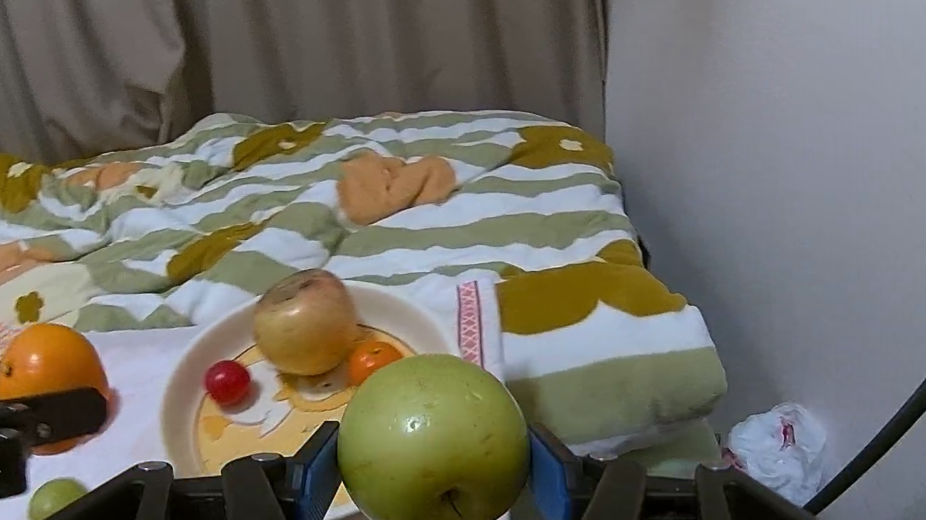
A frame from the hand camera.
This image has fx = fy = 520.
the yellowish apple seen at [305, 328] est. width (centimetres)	6.8
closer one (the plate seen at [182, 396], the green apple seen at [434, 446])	green apple
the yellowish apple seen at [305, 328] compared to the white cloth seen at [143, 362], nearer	yellowish apple
